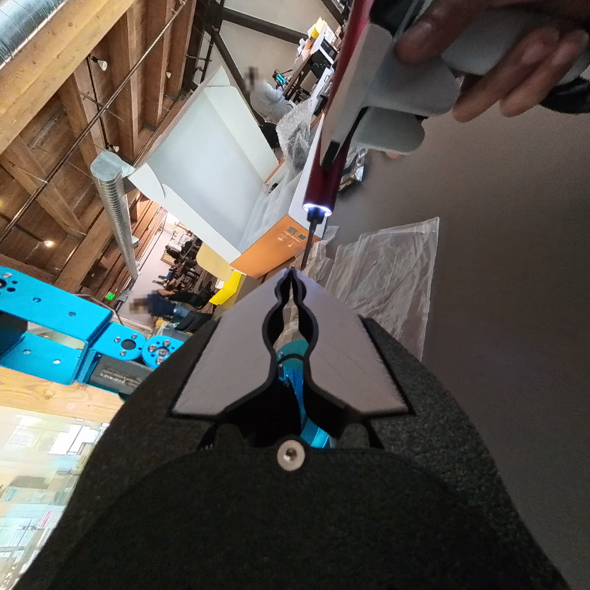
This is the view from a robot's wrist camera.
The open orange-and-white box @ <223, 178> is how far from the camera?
0.66 metres
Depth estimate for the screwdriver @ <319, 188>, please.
0.15 metres
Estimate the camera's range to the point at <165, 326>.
3.47 metres
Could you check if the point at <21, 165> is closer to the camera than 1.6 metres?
no
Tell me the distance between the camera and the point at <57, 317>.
0.14 metres
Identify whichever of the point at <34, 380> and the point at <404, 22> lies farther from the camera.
the point at <34, 380>
